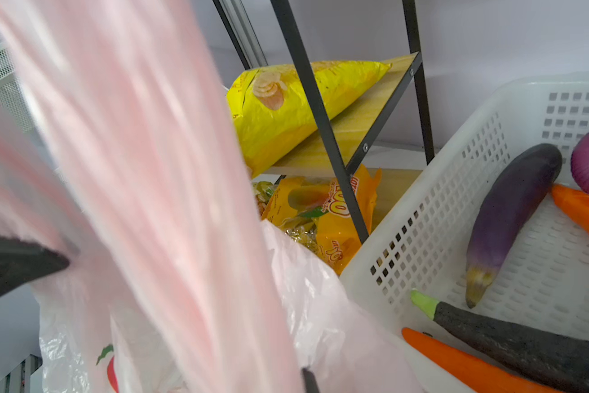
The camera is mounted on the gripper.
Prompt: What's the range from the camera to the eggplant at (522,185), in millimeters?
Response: Its depth is about 325 mm.

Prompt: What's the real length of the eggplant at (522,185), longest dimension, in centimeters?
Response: Looks like 17.5 cm.

